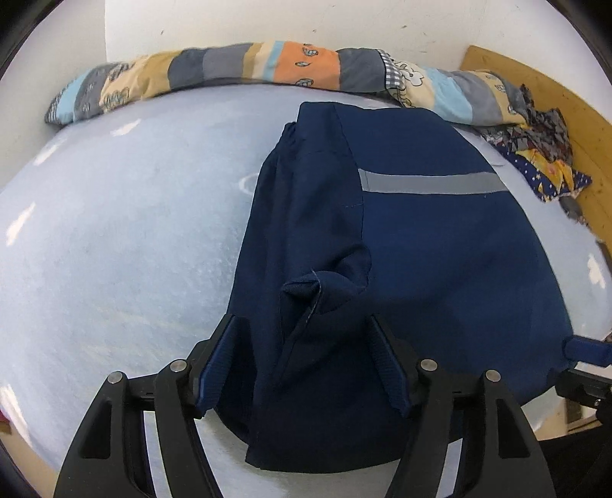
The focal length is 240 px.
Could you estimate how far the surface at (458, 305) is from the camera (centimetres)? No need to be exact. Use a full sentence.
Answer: Along the camera's viewing axis, the surface at (458, 305) is 14 cm out.
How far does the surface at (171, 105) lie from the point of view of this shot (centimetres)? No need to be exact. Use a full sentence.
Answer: The surface at (171, 105) sits 41 cm from the camera.
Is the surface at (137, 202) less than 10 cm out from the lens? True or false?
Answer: false
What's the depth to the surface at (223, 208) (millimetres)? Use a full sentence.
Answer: Relative to the camera, the surface at (223, 208) sits at a depth of 194 mm.
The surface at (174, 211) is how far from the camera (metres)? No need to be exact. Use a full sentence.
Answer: From where the picture was taken, the surface at (174, 211) is about 0.19 m away.
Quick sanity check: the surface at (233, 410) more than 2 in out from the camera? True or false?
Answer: true
